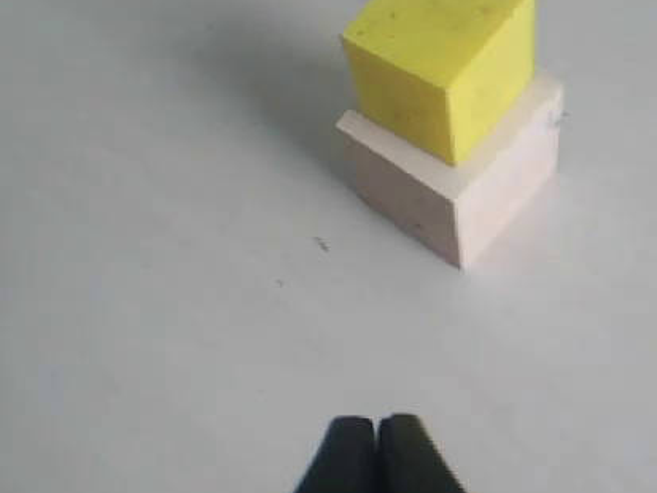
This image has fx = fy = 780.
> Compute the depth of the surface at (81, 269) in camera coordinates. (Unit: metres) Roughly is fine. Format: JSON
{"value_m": 0.48}
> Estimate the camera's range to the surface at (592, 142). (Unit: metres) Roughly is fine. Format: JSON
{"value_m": 0.45}
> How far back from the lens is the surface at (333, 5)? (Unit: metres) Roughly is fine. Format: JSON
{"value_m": 0.54}
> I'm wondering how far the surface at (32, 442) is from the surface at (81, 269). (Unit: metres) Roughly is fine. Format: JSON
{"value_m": 0.10}
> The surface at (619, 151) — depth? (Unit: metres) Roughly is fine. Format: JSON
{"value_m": 0.44}
